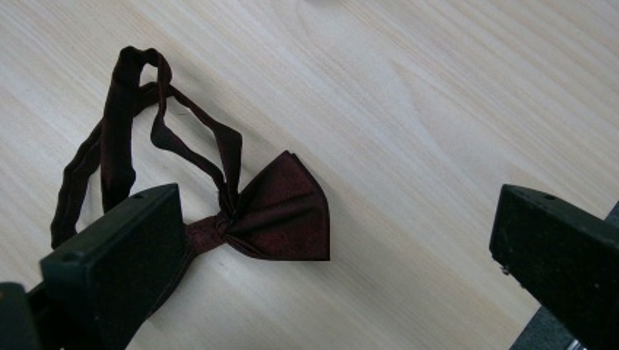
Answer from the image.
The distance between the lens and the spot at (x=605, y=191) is 17.7 centimeters.
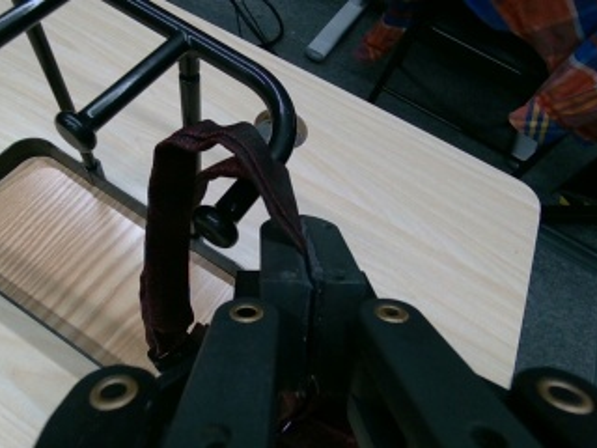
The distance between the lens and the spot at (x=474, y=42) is 94.9 centimeters.
